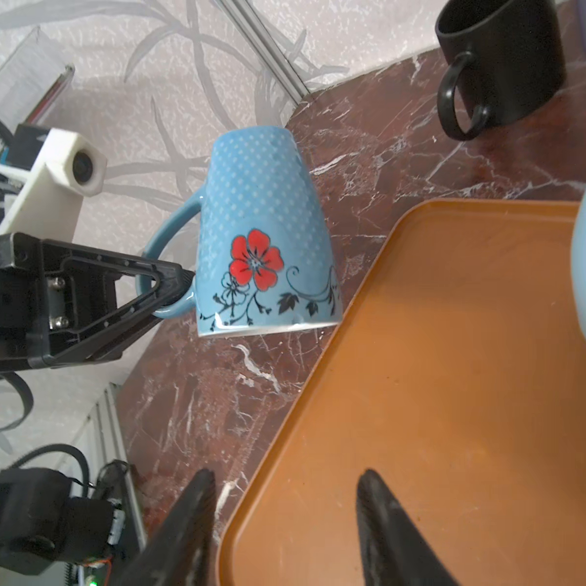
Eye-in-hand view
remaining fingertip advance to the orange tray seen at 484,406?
10.1cm

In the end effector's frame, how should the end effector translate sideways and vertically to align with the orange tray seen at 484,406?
right 13.7cm / down 7.2cm

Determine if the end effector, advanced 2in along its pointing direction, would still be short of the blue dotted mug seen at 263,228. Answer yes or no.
yes

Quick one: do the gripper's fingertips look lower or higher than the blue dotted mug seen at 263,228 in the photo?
lower

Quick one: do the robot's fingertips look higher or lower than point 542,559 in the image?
higher

